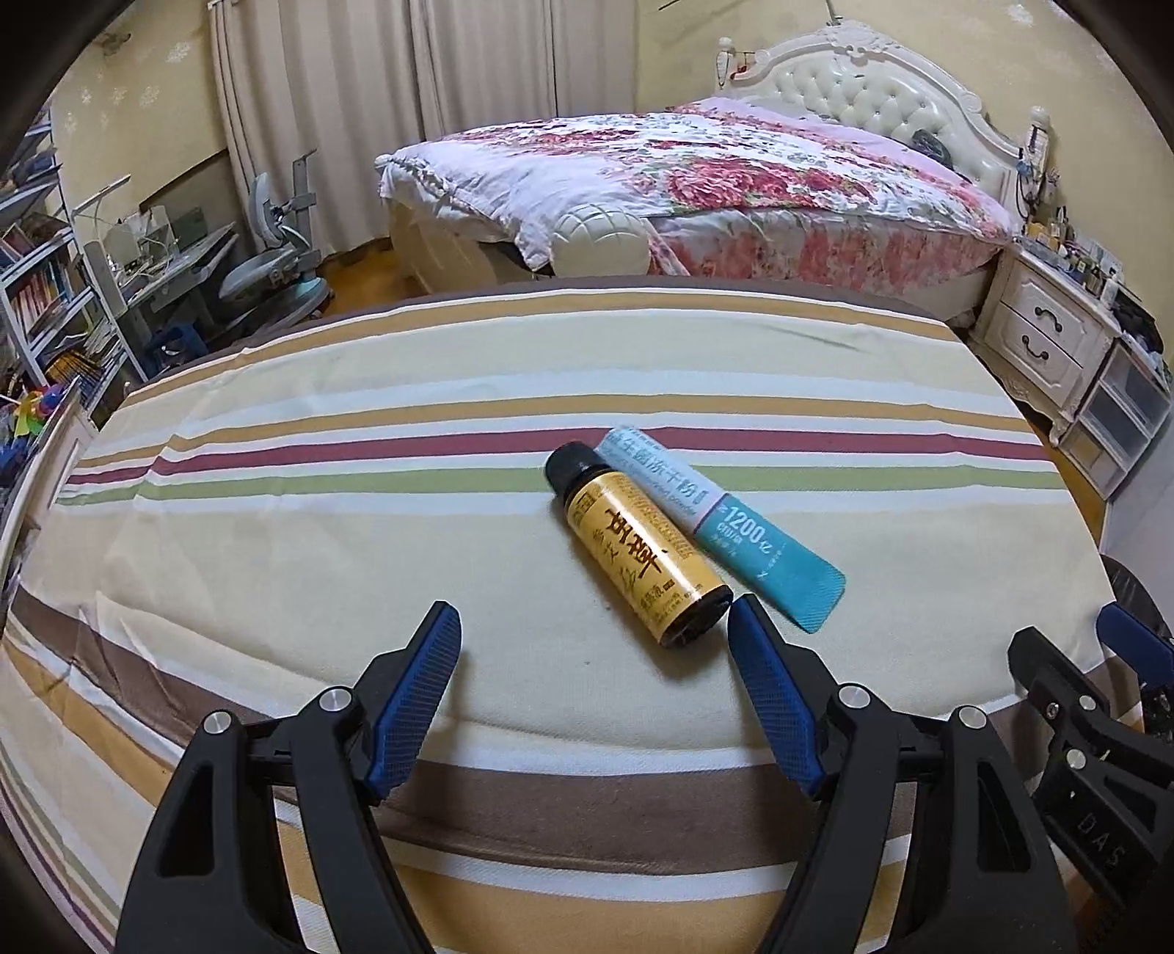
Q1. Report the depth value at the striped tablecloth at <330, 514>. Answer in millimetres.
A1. about 155mm

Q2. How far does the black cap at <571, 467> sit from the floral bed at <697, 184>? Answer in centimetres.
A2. about 47.7cm

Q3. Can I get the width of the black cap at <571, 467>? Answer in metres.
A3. about 0.018m

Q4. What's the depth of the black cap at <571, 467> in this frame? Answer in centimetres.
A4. about 14.4cm

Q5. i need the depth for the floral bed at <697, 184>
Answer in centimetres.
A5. about 43.2cm

